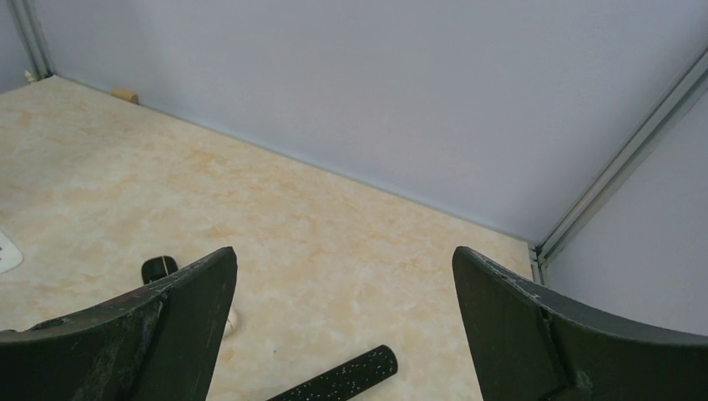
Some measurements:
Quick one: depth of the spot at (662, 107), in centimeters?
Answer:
55.1 cm
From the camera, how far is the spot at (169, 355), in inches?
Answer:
3.6 in
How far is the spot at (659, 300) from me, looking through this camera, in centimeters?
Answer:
45.5 cm
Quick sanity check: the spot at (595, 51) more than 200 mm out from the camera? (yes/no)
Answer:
Yes
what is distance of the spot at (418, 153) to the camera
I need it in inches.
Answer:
28.6 in
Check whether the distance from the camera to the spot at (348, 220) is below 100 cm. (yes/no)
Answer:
Yes
